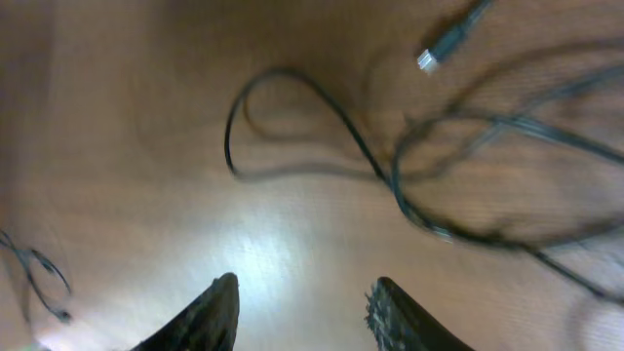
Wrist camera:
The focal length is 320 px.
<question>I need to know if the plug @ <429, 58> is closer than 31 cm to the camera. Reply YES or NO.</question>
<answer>YES</answer>
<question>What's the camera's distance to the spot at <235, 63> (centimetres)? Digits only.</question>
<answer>22.2</answer>
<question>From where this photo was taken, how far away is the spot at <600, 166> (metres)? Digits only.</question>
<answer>0.131</answer>
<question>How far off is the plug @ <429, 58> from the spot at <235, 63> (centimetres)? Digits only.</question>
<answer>13.1</answer>
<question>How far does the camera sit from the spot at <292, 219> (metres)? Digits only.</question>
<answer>0.227</answer>
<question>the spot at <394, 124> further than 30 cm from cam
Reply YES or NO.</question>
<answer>NO</answer>
